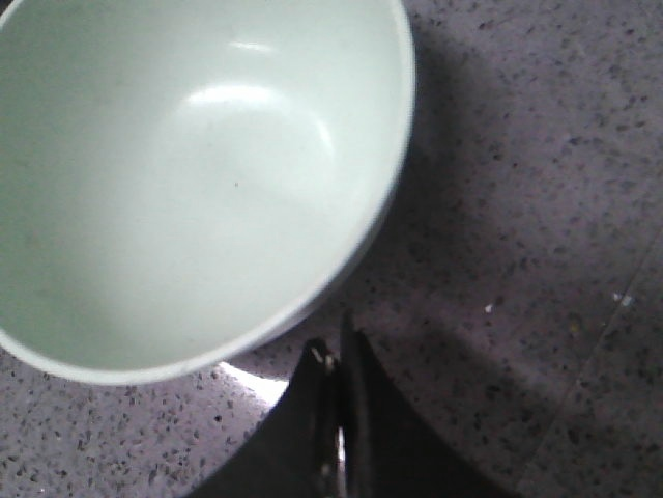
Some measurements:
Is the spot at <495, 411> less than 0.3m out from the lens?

yep

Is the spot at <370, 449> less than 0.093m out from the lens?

yep

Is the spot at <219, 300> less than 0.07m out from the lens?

nope

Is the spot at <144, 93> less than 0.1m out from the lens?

nope

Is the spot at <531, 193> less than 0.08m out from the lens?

nope

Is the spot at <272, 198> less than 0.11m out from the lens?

nope

